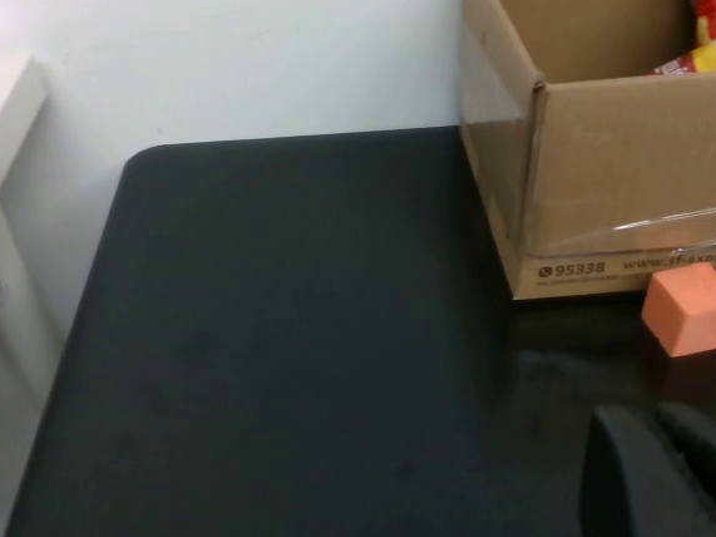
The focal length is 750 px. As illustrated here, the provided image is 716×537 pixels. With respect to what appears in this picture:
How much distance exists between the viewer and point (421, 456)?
394 millimetres

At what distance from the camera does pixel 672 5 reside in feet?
1.906

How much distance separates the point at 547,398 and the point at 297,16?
0.348 meters

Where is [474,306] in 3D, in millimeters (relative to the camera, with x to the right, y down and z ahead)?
(74, 24, 480)

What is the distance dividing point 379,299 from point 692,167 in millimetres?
197

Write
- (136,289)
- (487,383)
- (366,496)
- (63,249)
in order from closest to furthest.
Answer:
(366,496), (487,383), (136,289), (63,249)

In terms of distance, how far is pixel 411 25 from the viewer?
599 millimetres

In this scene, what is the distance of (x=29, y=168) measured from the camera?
655 millimetres

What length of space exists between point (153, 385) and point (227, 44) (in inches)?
11.51

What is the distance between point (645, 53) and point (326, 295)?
329 millimetres

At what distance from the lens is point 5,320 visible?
63.3 centimetres

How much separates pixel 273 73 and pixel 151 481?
1.160 feet

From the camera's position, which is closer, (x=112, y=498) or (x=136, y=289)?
(x=112, y=498)

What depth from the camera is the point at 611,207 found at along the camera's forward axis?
430mm

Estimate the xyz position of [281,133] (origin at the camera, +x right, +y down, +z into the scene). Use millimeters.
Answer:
(-66, -116, 652)

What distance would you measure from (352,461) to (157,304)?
0.588ft

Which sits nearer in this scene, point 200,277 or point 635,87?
point 635,87

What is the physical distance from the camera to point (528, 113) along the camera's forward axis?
1.316ft

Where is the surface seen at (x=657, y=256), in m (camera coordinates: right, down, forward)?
(0.180, -0.007, 0.462)

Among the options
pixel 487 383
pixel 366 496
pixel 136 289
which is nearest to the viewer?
pixel 366 496

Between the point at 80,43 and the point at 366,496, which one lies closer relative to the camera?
the point at 366,496

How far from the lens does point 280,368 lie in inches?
17.51

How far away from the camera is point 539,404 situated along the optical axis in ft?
1.377
